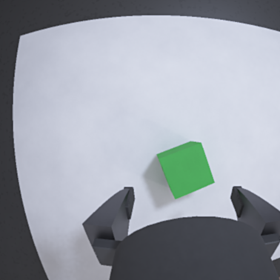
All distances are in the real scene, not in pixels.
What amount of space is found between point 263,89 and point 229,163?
100 millimetres

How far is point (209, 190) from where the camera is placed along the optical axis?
0.660 feet

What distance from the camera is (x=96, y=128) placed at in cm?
20.1

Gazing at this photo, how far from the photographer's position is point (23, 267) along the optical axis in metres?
0.212

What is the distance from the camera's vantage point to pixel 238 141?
19.9cm

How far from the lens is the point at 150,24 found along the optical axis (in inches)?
7.75

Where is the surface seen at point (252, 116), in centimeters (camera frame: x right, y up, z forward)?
(12.8, 2.8, 19.8)

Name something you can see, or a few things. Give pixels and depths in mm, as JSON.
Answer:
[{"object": "block", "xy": [186, 168], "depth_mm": 162}]

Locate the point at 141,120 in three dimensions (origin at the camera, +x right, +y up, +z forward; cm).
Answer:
(0.2, 1.9, 20.0)

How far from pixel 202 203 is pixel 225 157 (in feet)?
0.190

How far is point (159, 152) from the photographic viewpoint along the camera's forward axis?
20.1 cm

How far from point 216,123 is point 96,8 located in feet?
0.653

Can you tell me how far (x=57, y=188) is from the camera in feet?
0.670

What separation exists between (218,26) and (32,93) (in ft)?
0.759

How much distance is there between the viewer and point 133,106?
0.200 m
